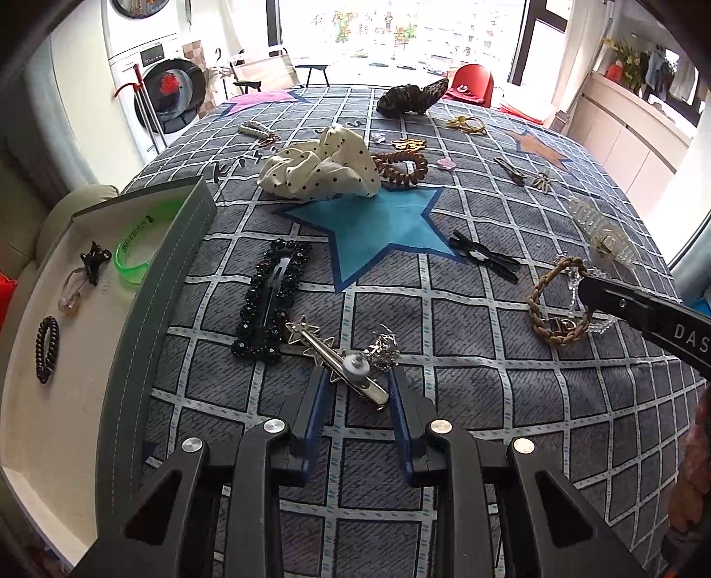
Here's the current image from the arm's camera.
point (286, 413)/point (446, 246) farther from lens = point (446, 246)
point (241, 370) depth (from camera) (centimetres) = 13.0
nearer to lens (point (425, 164) / point (183, 105)) = point (425, 164)
